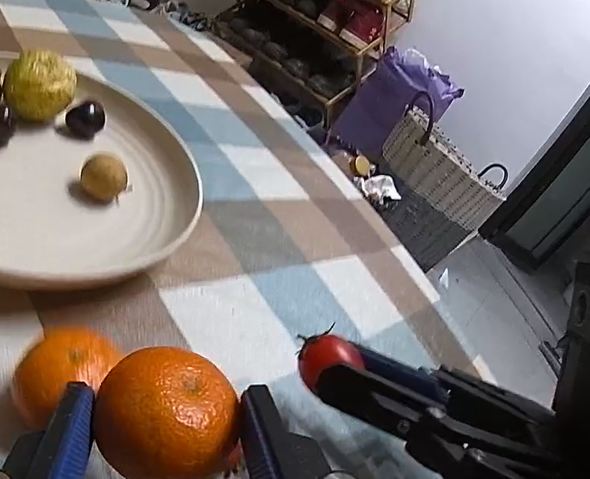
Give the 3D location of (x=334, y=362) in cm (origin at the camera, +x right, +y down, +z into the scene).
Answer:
(1.8, 4.9, 18.5)

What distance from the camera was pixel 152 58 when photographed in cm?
44.7

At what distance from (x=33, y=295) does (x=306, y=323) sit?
0.161 metres

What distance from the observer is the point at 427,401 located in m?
0.171

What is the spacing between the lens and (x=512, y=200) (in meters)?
2.156

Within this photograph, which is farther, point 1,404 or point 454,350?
point 454,350

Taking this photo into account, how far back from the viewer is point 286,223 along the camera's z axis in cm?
34.8

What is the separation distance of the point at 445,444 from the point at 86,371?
5.04 inches

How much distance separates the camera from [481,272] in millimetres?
2119

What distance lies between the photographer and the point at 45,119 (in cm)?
24.9

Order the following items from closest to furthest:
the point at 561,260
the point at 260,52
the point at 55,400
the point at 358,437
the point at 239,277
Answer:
1. the point at 55,400
2. the point at 358,437
3. the point at 239,277
4. the point at 260,52
5. the point at 561,260

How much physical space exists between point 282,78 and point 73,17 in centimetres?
130.5

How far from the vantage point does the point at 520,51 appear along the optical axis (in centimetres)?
142.2

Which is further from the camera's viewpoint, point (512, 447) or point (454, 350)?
point (454, 350)

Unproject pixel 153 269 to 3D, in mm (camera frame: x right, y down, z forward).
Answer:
(-73, 15, 232)

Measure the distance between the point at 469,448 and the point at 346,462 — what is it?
9.0 centimetres

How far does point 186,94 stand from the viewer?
419 millimetres

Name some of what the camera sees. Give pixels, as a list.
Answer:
- cream plate (30,267)
